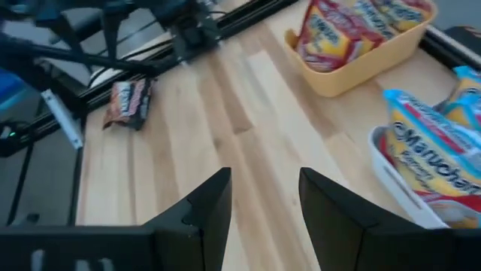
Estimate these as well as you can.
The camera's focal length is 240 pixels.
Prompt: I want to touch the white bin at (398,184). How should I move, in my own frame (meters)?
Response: right by 0.169; down by 0.094; forward by 0.146

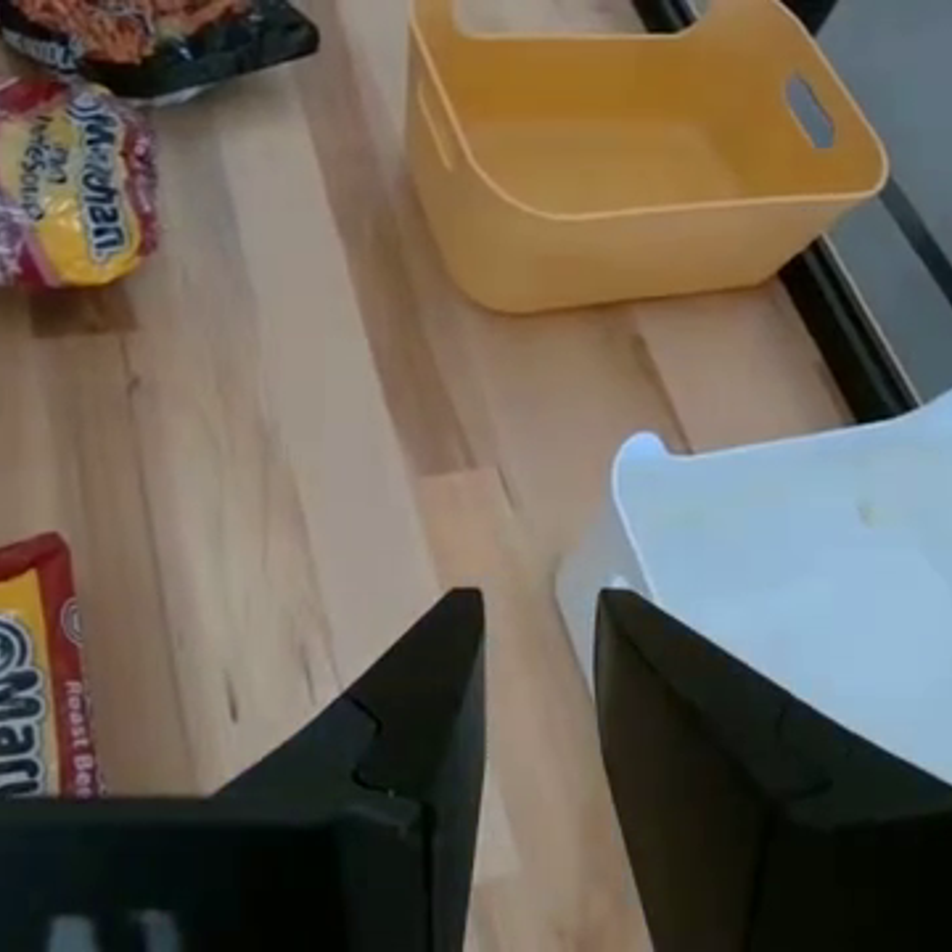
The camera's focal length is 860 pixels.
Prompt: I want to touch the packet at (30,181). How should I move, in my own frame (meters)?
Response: left by 0.172; up by 0.050; forward by 0.238

